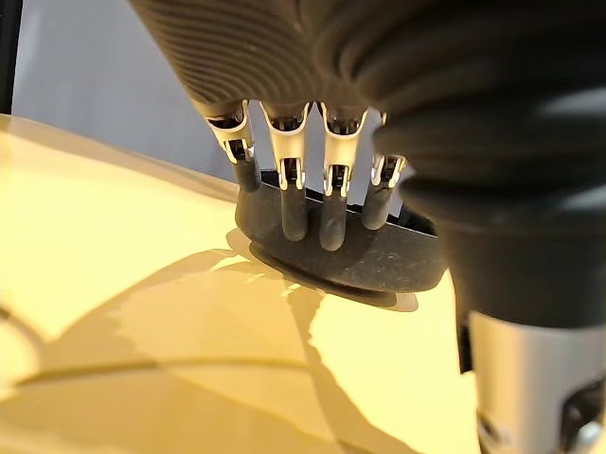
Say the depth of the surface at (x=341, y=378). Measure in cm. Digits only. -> 11.6
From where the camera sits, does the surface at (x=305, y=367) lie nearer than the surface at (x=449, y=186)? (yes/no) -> No.
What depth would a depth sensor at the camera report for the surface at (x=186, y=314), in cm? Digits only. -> 13.6
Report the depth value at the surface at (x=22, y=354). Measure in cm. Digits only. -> 8.6
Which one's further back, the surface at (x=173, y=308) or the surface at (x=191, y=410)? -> surface at (x=173, y=308)
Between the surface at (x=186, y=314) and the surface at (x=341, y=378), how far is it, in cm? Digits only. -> 7.7
